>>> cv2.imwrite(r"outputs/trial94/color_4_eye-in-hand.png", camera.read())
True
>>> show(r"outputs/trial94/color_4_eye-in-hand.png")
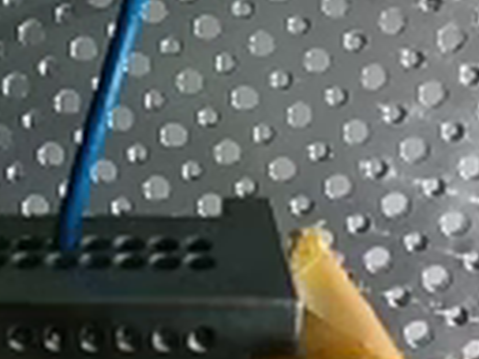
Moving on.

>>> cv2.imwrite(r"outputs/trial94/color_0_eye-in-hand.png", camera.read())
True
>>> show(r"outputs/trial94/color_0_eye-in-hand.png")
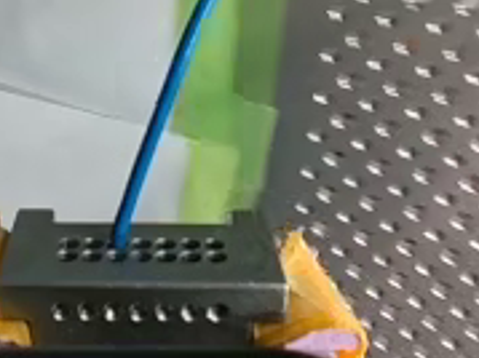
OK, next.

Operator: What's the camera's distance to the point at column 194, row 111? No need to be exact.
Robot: 0.39 m
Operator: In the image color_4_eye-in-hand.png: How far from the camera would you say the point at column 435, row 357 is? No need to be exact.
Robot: 0.41 m
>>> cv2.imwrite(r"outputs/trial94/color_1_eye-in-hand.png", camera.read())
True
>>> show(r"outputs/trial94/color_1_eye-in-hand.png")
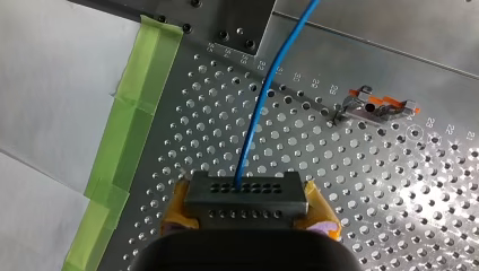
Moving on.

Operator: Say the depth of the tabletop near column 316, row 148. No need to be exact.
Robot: 0.36 m
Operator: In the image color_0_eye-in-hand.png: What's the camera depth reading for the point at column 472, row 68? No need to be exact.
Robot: 0.35 m
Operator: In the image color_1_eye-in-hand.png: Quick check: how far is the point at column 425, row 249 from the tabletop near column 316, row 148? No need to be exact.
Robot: 0.15 m
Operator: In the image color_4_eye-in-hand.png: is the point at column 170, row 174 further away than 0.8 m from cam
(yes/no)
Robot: no
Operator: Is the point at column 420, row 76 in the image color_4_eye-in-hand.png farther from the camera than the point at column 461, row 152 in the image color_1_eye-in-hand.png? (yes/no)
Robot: yes
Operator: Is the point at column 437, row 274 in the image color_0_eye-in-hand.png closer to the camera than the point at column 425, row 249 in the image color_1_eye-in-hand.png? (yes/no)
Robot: no
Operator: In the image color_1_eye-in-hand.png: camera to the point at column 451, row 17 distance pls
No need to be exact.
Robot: 0.34 m
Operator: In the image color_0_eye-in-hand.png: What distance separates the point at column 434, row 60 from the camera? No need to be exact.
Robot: 0.36 m
